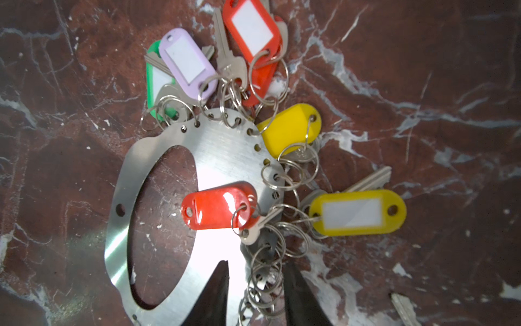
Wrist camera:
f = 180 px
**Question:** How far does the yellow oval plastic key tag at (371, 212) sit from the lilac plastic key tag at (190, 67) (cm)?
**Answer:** 13 cm

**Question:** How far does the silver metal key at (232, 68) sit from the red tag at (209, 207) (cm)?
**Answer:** 8 cm

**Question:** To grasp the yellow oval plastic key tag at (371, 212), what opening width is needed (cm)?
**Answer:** 2 cm

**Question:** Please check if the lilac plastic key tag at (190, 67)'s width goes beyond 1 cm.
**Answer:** Yes

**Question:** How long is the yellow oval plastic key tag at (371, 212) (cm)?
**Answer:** 4 cm

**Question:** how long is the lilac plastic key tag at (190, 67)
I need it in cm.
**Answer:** 4 cm

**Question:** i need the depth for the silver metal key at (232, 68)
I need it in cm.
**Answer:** 11 cm

